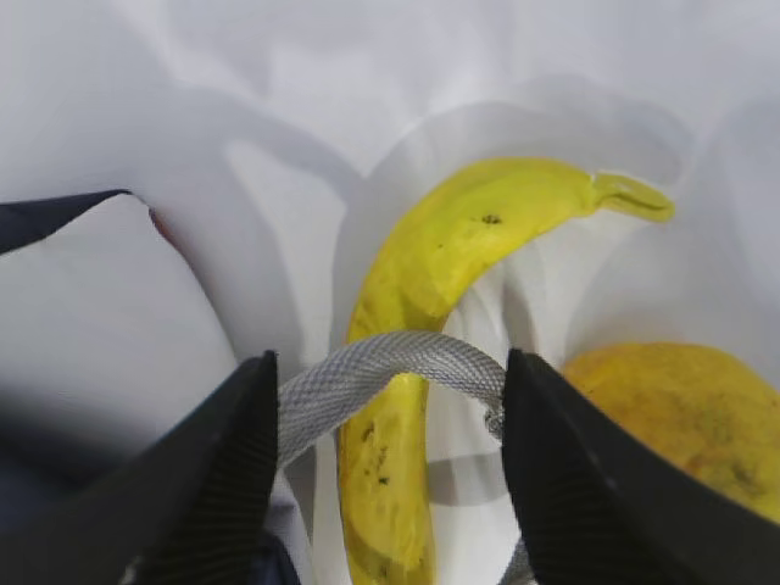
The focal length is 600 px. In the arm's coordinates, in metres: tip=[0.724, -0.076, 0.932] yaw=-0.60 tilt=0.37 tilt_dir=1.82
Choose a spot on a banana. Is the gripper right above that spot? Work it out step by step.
Banana: at (421, 280)
Going straight down, the gripper lands at: (440, 317)
Gap right in the picture ≈ -0.007 m
Gap up in the picture ≈ 0.011 m
Picture right, in the arm's axes = (cos(yaw), sin(yaw)) = (cos(-0.60), sin(-0.60)) = (0.825, -0.565)
Picture up, in the arm's axes = (-sin(yaw), cos(yaw)) = (0.565, 0.825)
Move = gap right · picture right + gap up · picture up = -0.007 · (0.825, -0.565) + 0.011 · (0.565, 0.825) = (0.000, 0.013) m
Target = tip + move = (0.724, -0.076) + (0.000, 0.013) = (0.724, -0.063) m
Distance to move = √(0.000² + 0.013²) = 0.013 m
Lined up (within 0.02 m)? 0.013 < 0.02, so yes
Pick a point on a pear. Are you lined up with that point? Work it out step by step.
Pear: at (683, 416)
Going straight down, the gripper lands at: (440, 317)
Gap right in the picture ≈ 0.067 m
Gap up in the picture ≈ -0.022 m
Picture right, in the arm's axes = (cos(yaw), sin(yaw)) = (cos(-0.60), sin(-0.60)) = (0.825, -0.565)
Picture up, in the arm's axes = (-sin(yaw), cos(yaw)) = (0.565, 0.825)
Move = gap right · picture right + gap up · picture up = 0.067 · (0.825, -0.565) + (-0.022) · (0.565, 0.825) = (0.043, -0.056) m
Target = tip + move = (0.724, -0.076) + (0.043, -0.056) = (0.767, -0.132) m
Distance to move = √(0.043² + (-0.056)²) = 0.071 m
Lined up (within 0.02 m)? 0.071 ≥ 0.02, so no
